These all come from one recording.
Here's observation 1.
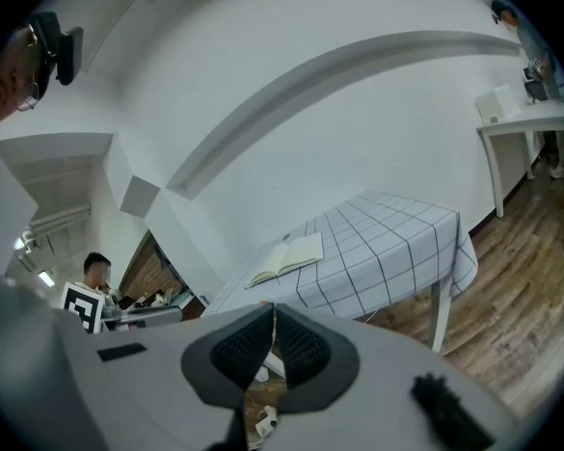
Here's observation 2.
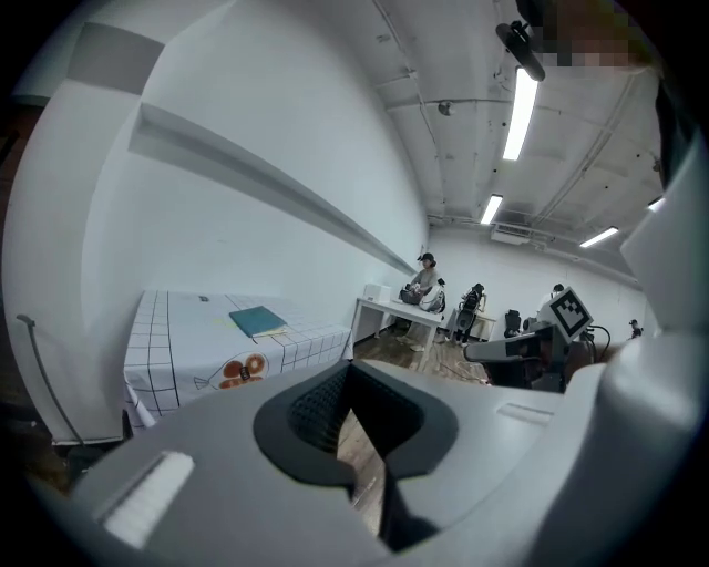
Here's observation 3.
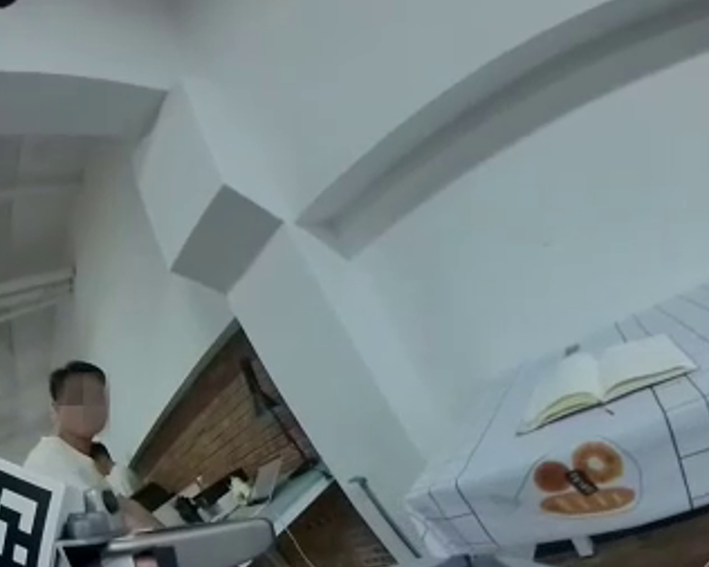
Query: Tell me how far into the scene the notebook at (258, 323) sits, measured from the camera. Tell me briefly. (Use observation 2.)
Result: The camera is 54.4 cm from the notebook at (258, 323).
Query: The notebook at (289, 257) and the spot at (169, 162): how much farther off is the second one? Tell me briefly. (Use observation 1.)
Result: The gap is 28.2 cm.
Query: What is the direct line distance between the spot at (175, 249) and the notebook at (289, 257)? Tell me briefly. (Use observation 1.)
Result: They're about 90.9 cm apart.
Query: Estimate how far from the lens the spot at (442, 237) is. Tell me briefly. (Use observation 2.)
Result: Around 445.0 cm.
